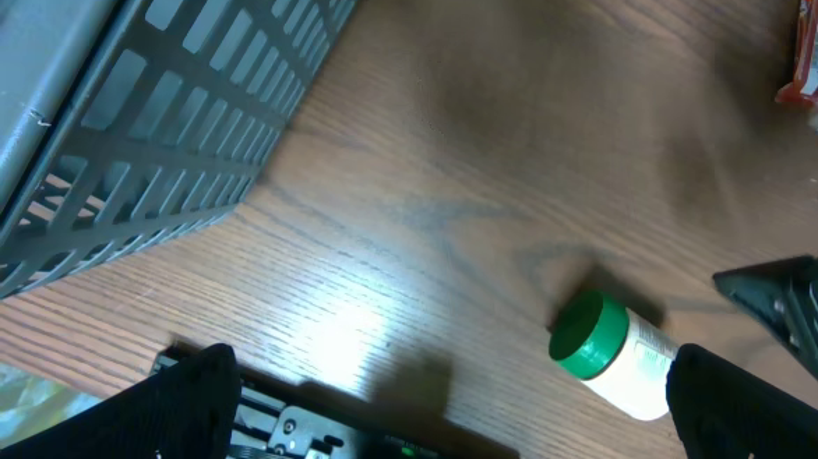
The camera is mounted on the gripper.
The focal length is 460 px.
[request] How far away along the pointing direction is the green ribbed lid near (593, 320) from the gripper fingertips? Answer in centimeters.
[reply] Along the tool axis, the green ribbed lid near (593, 320) sits beyond the tool tip by 18.4 cm.
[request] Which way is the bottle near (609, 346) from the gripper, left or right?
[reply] The bottle near (609, 346) is positioned to the gripper's right.
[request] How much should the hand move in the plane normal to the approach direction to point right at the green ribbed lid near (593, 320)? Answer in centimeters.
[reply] In the gripper's own frame, pointing the fingers straight at the green ribbed lid near (593, 320) calls for a shift of 10.3 cm to the right and 14.1 cm down.
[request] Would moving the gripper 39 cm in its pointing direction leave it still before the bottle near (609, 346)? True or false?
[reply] False
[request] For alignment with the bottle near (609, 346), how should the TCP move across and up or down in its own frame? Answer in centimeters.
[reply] In the gripper's frame, pointing the fingers straight at the bottle near (609, 346) calls for a shift of 11.0 cm to the right and 15.1 cm down.
